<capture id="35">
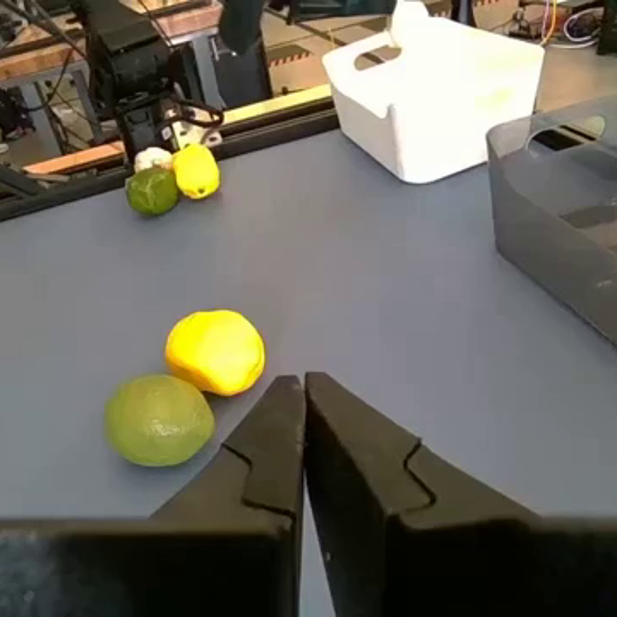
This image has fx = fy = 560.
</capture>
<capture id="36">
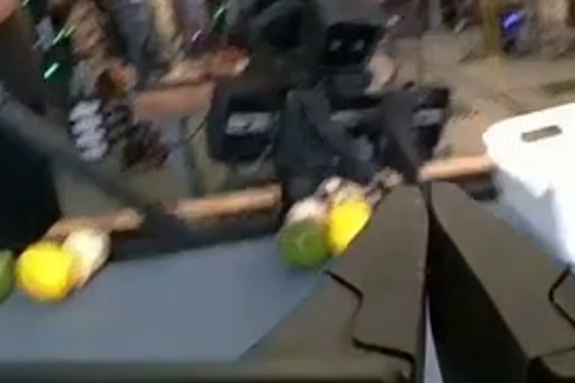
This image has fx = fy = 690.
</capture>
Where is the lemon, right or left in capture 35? left
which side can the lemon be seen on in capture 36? left
